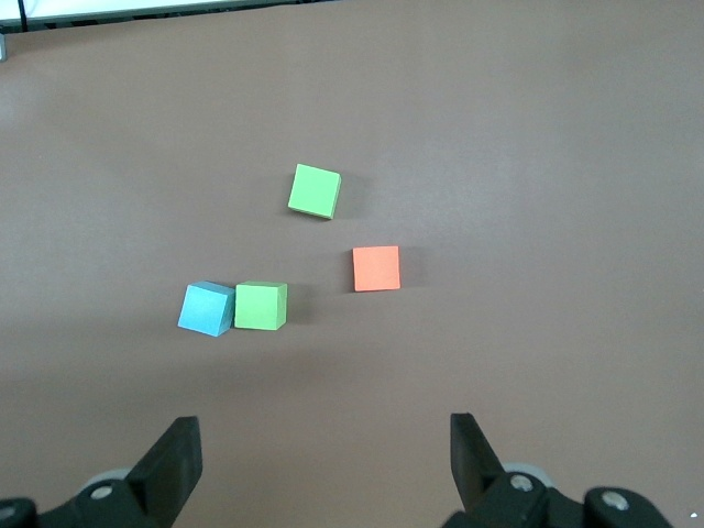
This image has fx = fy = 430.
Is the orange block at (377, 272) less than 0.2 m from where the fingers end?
no
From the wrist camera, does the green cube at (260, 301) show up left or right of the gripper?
left
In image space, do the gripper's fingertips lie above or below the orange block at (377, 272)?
below
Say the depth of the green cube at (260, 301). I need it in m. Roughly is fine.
0.59 m
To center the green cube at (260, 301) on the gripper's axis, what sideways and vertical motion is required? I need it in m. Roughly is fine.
left by 0.12 m / down by 0.04 m
